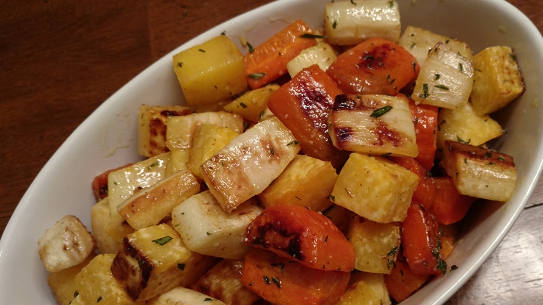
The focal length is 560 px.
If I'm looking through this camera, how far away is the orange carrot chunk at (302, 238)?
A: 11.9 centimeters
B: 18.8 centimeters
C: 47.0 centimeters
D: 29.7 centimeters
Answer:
B: 18.8 centimeters
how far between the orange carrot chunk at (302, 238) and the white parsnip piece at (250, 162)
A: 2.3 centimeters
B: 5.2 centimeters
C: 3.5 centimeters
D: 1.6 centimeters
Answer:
C: 3.5 centimeters
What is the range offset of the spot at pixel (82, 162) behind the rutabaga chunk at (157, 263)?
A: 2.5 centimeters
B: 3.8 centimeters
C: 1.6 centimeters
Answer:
B: 3.8 centimeters
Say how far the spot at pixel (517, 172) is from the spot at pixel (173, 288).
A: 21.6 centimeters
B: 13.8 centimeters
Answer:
B: 13.8 centimeters
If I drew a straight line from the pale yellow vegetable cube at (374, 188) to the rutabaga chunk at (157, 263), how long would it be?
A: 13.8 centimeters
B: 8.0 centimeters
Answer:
B: 8.0 centimeters
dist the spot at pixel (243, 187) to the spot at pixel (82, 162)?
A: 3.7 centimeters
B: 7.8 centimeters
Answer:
B: 7.8 centimeters
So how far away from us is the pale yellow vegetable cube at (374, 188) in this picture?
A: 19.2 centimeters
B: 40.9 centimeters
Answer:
A: 19.2 centimeters
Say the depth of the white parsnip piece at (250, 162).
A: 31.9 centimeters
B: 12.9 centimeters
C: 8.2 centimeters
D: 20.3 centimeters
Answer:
D: 20.3 centimeters
